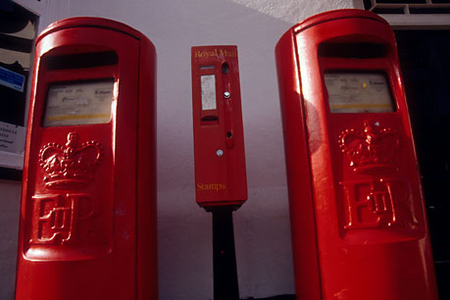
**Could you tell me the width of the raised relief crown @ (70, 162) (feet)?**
About 0.7 feet across.

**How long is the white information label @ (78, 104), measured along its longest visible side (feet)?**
Around 0.8 feet long.

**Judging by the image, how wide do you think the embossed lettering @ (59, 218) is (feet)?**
Somewhere near 0.8 feet.

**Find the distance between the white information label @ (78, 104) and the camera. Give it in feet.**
I'd estimate 4.7 feet.

